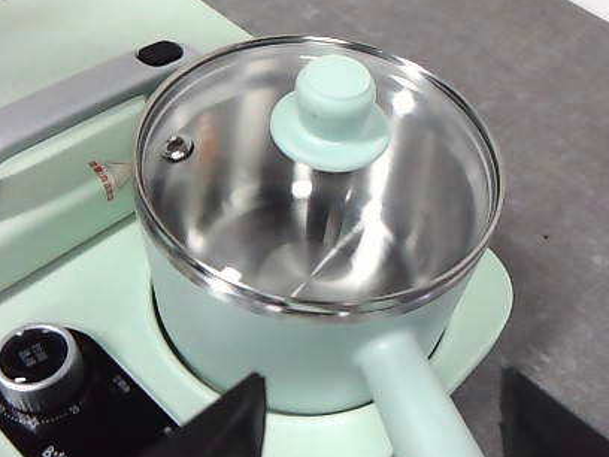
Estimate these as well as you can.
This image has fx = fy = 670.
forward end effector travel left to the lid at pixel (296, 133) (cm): 16
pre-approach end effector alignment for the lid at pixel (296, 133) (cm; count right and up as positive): -3, 1
